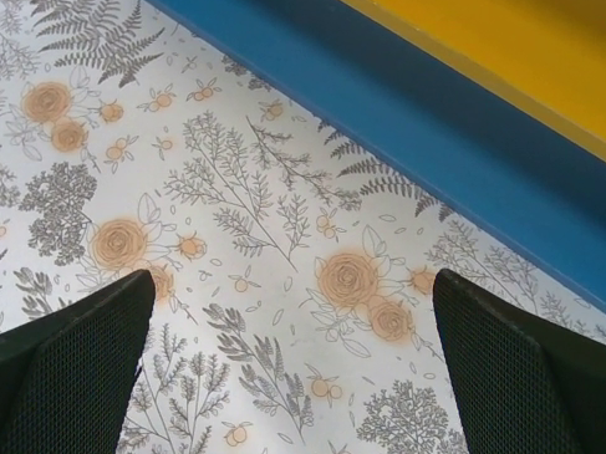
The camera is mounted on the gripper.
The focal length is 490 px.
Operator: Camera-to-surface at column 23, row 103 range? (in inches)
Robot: Maybe 15.8 inches.
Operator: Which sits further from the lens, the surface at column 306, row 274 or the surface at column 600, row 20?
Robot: The surface at column 306, row 274, by depth.
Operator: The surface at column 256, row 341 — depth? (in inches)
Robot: I'd say 13.3 inches.
